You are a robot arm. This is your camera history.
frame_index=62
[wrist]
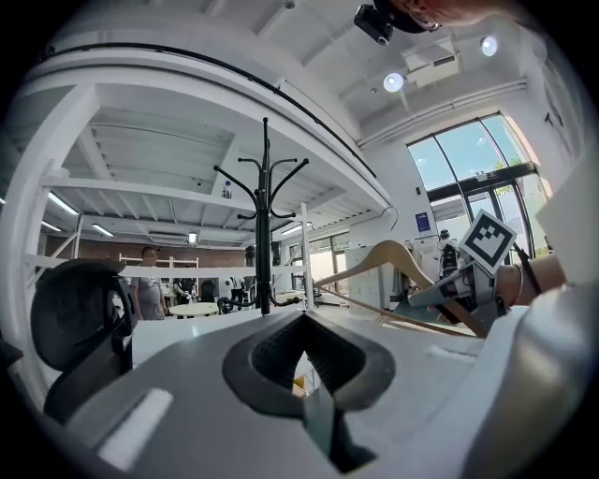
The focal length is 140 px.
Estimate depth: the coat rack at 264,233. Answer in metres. 0.48 meters.
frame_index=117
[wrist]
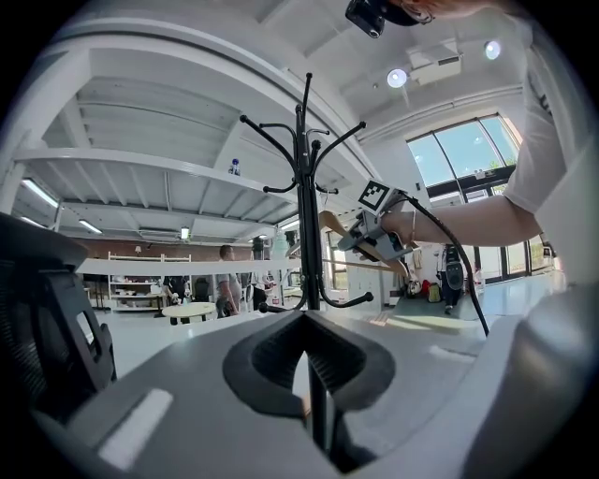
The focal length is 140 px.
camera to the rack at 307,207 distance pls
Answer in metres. 0.35 meters.
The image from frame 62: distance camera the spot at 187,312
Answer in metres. 1.83 meters.
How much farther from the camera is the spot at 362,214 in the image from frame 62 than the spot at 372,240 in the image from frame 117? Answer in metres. 3.50 meters.
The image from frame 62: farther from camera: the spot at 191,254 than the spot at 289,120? Yes.
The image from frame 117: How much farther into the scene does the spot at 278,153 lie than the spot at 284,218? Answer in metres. 0.41 meters.
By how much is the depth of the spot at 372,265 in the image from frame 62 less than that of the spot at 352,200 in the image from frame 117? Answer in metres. 3.05 meters.
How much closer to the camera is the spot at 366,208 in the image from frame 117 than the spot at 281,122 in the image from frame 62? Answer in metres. 0.87 meters.
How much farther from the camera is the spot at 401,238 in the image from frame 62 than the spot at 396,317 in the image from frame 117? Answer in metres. 1.13 meters.
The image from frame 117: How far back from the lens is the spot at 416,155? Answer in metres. 2.97 meters.
